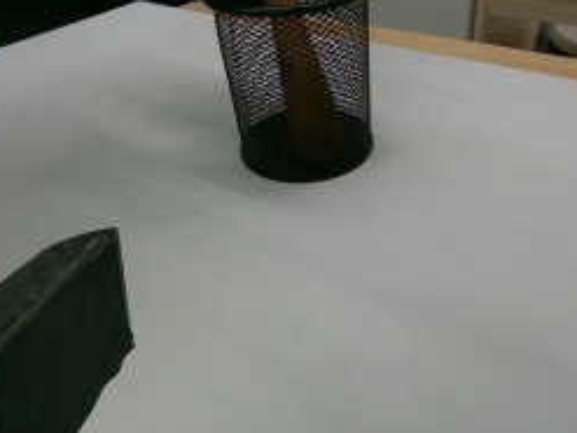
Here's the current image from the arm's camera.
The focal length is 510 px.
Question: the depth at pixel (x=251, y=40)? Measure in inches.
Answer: 9.7 in

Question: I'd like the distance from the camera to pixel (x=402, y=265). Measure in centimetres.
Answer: 22.9 cm

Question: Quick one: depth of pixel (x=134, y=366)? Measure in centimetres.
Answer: 20.1 cm

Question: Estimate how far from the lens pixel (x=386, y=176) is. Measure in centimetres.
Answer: 28.7 cm

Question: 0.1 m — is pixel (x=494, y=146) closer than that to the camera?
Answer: no

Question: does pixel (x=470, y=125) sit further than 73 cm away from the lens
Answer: no

